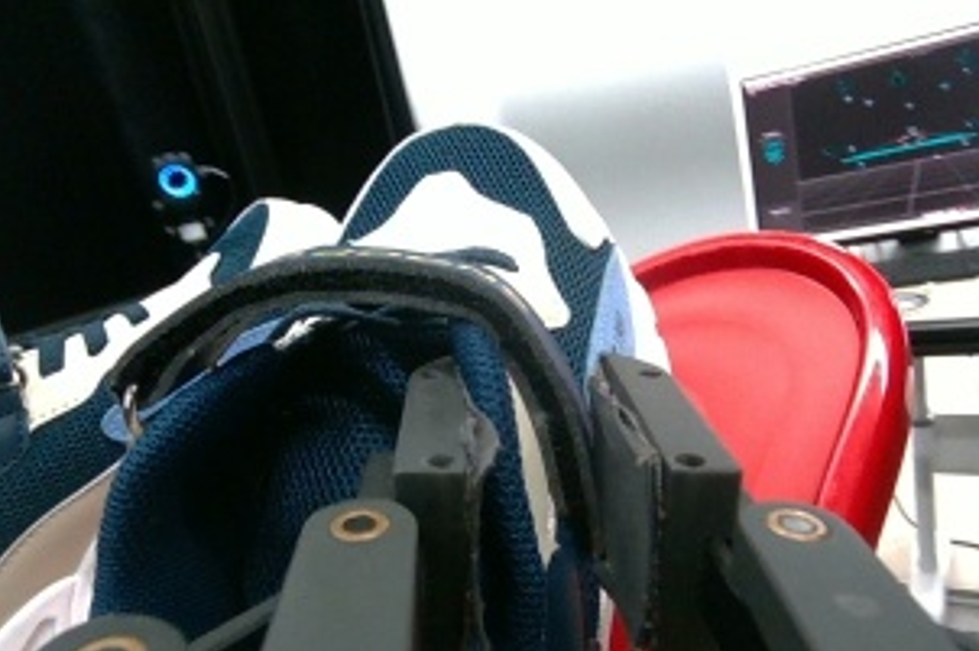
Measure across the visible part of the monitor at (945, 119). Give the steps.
Real size ~ 35.2 cm
Opposite edges: (930, 36), (964, 224)
Size in the image = sqrt((964 - 930)**2 + (224 - 36)**2) = 191 px
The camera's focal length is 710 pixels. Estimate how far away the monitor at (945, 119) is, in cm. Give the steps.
Depth = focal length * real size / size in the image = 710 * 35.2 / 191 = 130.8 cm
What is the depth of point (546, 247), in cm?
15.5
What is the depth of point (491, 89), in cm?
156.3
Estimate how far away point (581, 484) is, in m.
0.096
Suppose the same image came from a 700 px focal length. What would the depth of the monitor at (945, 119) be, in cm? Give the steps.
Depth = focal length * real size / size in the image = 700 * 35.2 / 191 = 129.0 cm
